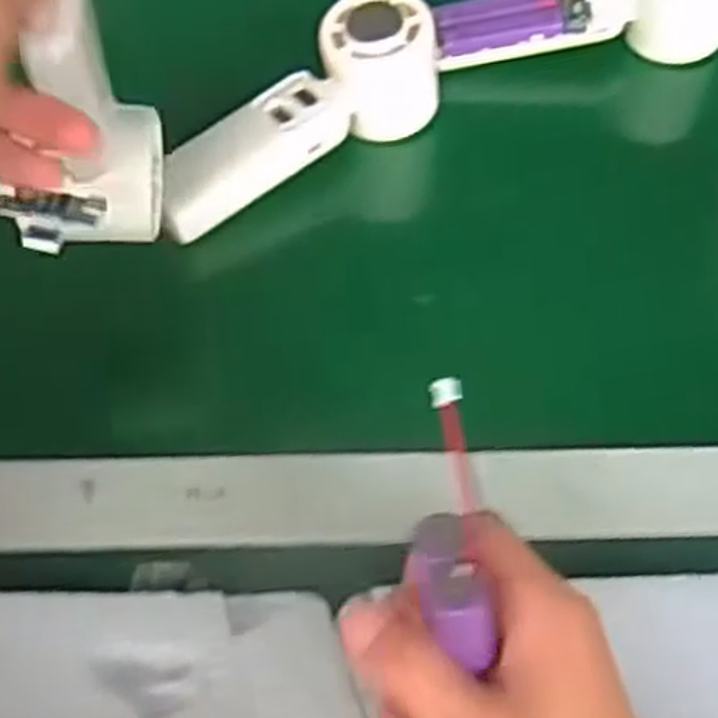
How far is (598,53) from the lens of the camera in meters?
0.595

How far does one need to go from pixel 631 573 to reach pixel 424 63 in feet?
0.914

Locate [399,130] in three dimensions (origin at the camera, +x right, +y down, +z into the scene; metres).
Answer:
(0.022, -0.119, 0.549)

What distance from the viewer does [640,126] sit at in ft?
1.957

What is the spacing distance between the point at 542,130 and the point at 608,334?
126 mm

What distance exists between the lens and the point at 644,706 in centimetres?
36.6

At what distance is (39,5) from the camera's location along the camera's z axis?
0.997 feet

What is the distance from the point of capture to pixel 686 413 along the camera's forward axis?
23.34 inches

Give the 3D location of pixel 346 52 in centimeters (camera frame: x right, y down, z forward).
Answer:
(-0.6, -15.1, 52.0)

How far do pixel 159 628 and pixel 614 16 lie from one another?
0.397m

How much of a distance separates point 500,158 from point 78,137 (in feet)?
1.113

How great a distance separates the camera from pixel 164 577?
0.407 meters

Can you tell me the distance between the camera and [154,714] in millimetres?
367

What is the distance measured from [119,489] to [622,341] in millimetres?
325

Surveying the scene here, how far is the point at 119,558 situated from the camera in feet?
1.356

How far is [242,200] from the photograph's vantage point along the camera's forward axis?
1.690 feet

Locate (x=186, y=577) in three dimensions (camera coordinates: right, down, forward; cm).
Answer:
(-6.8, 8.7, 40.6)
